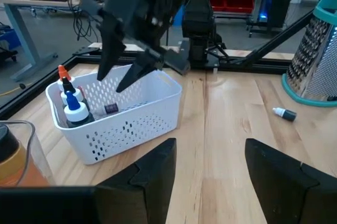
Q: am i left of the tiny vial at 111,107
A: Nope
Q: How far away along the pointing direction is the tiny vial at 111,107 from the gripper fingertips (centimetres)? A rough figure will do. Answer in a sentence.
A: Along the tool axis, the tiny vial at 111,107 sits beyond the tool tip by 29 centimetres.
